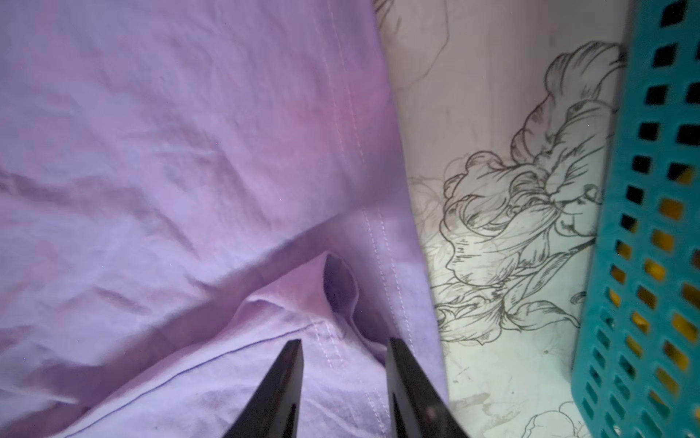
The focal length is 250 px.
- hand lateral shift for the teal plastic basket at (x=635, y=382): Right by 11 cm
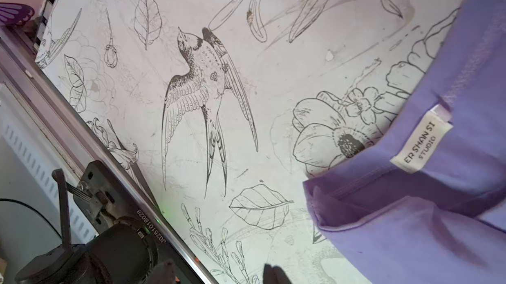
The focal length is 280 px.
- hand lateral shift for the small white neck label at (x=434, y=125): Right by 14 cm
